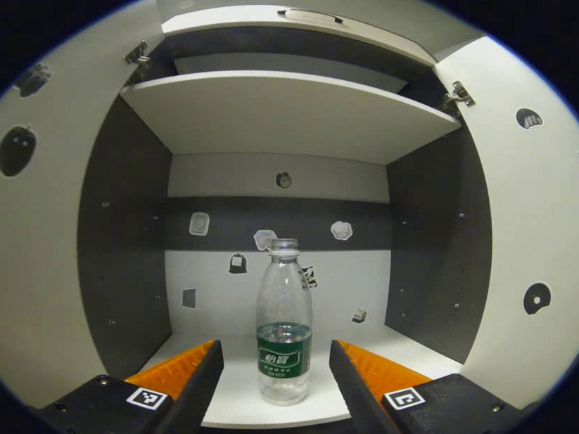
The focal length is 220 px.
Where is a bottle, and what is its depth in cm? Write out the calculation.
Location: (284, 323)
Edges: (255, 322), (312, 322)
Size in the image = 312 - 255 = 57 px
Actual size ≈ 5.9 cm
Distance = focal length * actual size / size in the image = 220 * 5.9 / 57 = 22.8 cm
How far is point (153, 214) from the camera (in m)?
0.350
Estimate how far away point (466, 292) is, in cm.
24.6
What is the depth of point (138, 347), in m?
0.256
